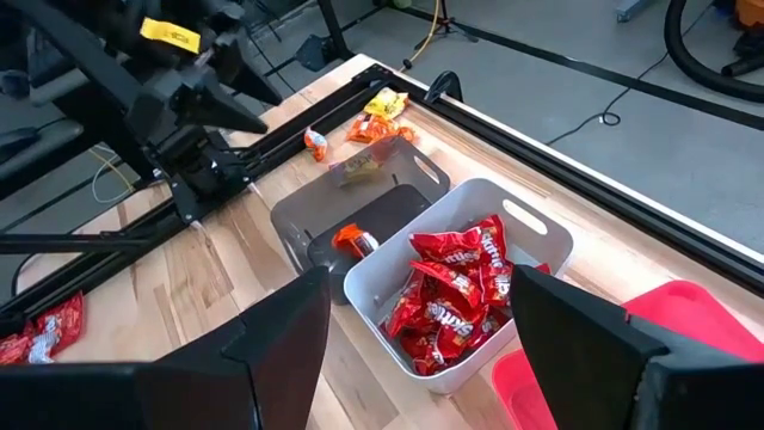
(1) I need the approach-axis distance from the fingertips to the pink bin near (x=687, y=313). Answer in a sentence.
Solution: In the gripper's forward direction, the gap from the tips to the pink bin near (x=687, y=313) measures 17.4 cm.
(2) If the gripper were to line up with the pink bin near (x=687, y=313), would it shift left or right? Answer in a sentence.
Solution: To bring the tool in line with the pink bin near (x=687, y=313), nudge it right.
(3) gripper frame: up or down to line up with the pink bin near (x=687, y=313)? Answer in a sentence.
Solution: In the gripper's frame, the vertical direction toward the pink bin near (x=687, y=313) is down.
